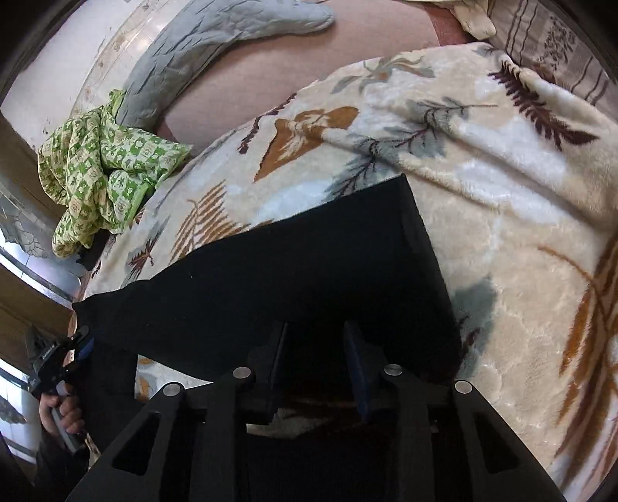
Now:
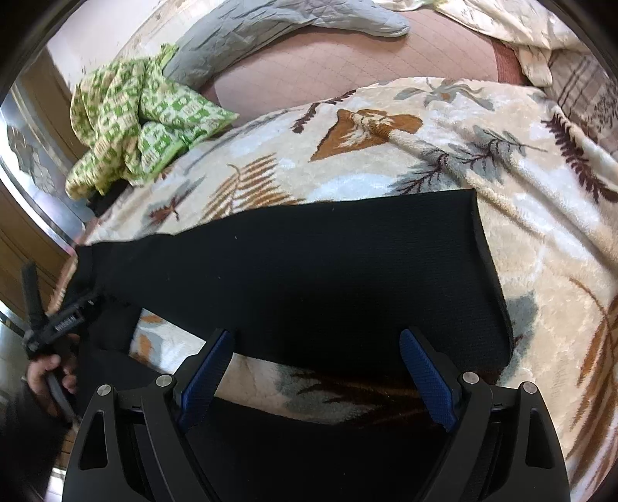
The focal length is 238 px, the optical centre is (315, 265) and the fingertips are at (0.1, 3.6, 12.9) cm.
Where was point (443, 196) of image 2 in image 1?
[369, 192]
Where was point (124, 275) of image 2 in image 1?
[116, 326]
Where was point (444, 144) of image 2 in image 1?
[379, 129]
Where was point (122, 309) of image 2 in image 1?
[123, 356]
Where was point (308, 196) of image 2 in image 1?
[253, 220]
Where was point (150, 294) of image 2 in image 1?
[140, 337]
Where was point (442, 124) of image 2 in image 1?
[377, 107]
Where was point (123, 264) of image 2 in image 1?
[113, 315]
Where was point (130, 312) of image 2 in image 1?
[130, 358]
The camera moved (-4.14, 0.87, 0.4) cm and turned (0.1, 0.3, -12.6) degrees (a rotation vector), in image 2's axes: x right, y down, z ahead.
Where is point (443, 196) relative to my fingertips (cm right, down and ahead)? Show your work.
In image 1: (369, 192)
Lens distortion: too large to triangulate
Depth ≈ 13.7 cm
Right of the camera ≈ 8.5 cm
Down from the camera ≈ -4.6 cm
From the fingertips = (right, down, depth) − fingertips = (8.5, -4.6, 13.7) − (0.1, 3.6, 12.9) = (8.4, -8.2, 0.8) cm
Between the fingers? no
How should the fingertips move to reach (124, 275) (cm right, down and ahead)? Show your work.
In image 1: (116, 326)
Lens distortion: too large to triangulate
Depth ≈ 20.8 cm
Right of the camera ≈ -21.9 cm
Down from the camera ≈ 1.1 cm
From the fingertips = (right, down, depth) − fingertips = (-21.9, 1.1, 20.8) − (0.1, 3.6, 12.9) = (-22.0, -2.5, 7.9) cm
Between the fingers? no
